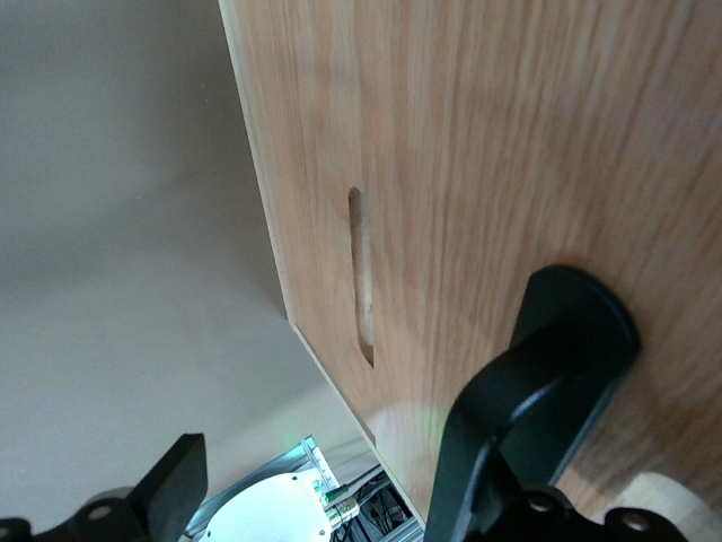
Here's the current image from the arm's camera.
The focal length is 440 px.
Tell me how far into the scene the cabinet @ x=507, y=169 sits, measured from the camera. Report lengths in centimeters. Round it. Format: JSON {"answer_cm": 11}
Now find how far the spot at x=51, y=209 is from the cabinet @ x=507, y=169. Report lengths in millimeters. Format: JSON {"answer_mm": 280}
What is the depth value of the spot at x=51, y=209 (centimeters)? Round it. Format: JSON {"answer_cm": 27}
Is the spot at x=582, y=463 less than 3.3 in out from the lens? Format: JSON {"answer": false}
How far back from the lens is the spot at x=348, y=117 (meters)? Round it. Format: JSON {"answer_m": 0.18}
